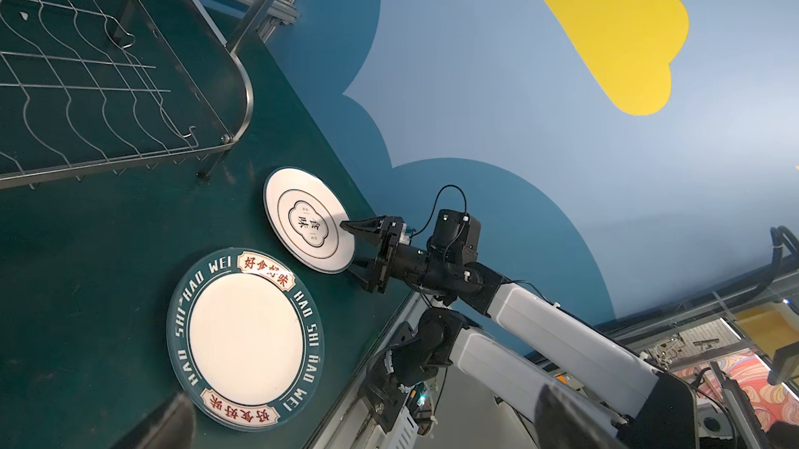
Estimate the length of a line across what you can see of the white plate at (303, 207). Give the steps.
True span ≈ 19.5 cm
Opposite edges: (273, 172), (346, 269)
Span in the image = √((346 − 273)² + (269 − 172)²) = 121 px
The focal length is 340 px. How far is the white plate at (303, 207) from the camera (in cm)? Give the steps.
Distance = focal length × true span ÷ span in the image = 340 × 19.5 ÷ 121 = 54.8 cm
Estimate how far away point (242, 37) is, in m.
0.382
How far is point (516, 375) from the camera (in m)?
0.422
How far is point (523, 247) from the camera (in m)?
0.743
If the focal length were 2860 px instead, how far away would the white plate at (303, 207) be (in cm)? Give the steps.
Distance = focal length × true span ÷ span in the image = 2860 × 19.5 ÷ 121 = 460.9 cm
